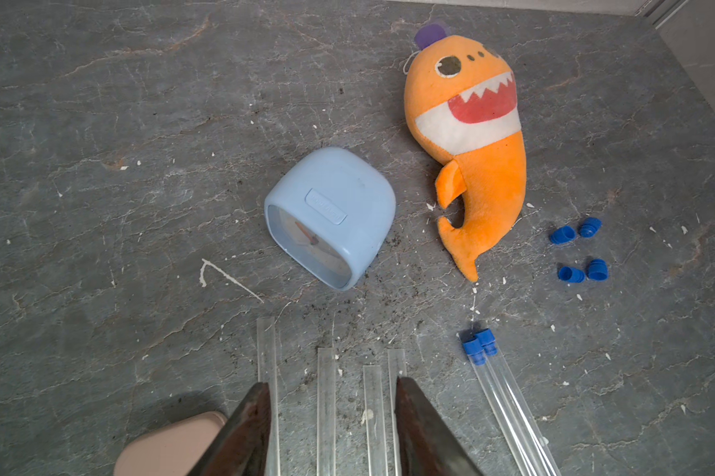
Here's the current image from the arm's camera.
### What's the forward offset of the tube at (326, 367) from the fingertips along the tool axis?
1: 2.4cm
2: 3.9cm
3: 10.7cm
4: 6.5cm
3

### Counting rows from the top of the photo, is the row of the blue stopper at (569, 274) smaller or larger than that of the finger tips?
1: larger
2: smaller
2

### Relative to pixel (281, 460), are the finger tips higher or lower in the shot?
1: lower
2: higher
2

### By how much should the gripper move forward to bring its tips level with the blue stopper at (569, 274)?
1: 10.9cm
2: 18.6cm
2

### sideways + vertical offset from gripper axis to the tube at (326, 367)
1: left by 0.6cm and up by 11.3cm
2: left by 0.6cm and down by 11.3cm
2

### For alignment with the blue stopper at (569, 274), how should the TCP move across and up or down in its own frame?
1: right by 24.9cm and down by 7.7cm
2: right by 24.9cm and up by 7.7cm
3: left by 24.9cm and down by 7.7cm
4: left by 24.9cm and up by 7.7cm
1

